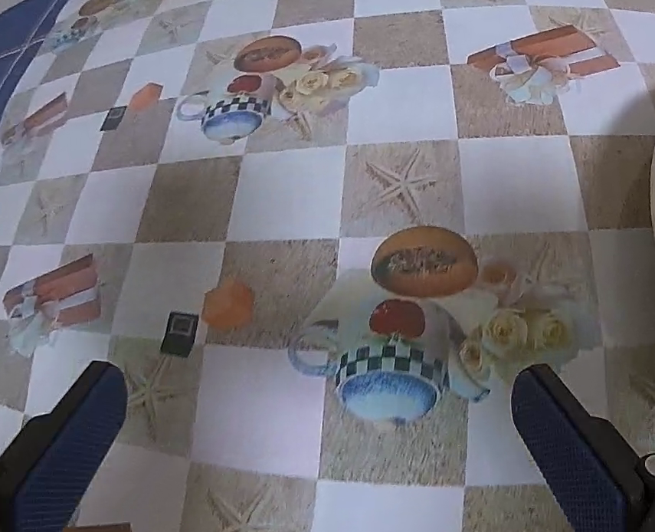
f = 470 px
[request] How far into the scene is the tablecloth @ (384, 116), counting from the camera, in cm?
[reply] 27.7 cm.
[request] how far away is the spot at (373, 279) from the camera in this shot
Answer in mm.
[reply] 238 mm.
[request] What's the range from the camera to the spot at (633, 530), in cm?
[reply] 5.9 cm.
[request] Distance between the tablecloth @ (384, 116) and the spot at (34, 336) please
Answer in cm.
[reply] 27.5 cm.
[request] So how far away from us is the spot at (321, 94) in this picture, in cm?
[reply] 29.7 cm.
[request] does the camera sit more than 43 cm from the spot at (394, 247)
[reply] No.
